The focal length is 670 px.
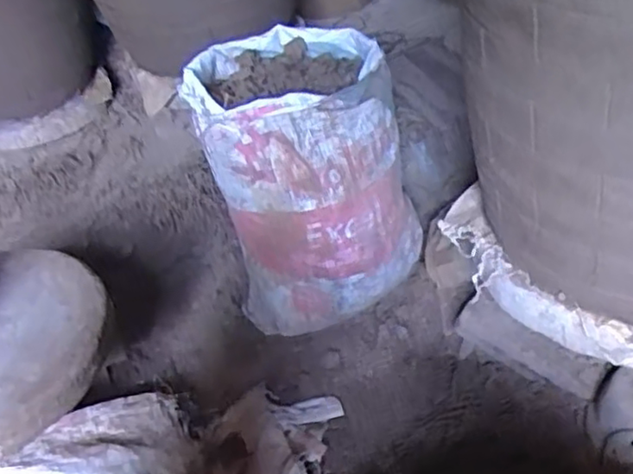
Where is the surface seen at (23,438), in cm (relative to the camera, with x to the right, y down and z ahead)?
(-33.4, 23.0, 77.7)

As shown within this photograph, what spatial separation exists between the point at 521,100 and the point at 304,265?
0.473 metres

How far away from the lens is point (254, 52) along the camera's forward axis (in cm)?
98.3

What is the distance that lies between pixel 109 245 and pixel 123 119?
0.319 meters

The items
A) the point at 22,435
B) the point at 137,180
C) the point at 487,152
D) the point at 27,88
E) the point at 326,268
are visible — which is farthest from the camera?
the point at 137,180

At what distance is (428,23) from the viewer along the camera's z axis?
140.8 centimetres

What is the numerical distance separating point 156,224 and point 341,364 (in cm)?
53.4

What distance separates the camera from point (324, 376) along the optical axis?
101.8cm

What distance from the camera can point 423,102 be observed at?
51.04 inches

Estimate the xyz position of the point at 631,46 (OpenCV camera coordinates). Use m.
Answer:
(0.224, -0.135, 0.465)

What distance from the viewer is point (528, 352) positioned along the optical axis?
85.3 cm

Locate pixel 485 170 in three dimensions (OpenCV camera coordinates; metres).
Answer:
(0.185, -0.072, 0.719)

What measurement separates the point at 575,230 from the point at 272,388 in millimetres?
551

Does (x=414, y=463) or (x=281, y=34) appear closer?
(x=414, y=463)

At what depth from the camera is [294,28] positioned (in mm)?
977

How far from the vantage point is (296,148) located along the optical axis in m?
0.859

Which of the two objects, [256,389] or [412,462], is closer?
[412,462]

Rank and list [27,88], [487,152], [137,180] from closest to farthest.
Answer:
[487,152], [27,88], [137,180]

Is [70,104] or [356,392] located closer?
[356,392]

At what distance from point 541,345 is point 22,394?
62.8 centimetres

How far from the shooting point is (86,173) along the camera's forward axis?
1.434 meters

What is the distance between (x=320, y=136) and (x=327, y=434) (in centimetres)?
40.9

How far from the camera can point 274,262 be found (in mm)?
994
